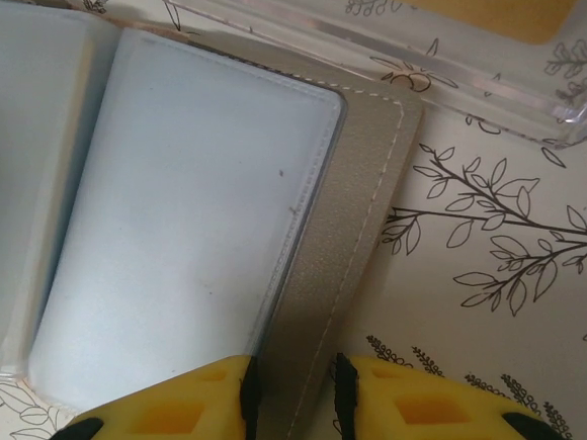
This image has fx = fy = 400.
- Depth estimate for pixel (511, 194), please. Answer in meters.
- 0.082 m
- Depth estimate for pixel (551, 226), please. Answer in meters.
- 0.080 m
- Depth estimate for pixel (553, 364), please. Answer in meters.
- 0.080 m
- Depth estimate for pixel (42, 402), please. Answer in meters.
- 0.119 m
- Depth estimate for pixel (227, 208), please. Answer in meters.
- 0.089 m
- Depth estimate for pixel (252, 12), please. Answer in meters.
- 0.096 m
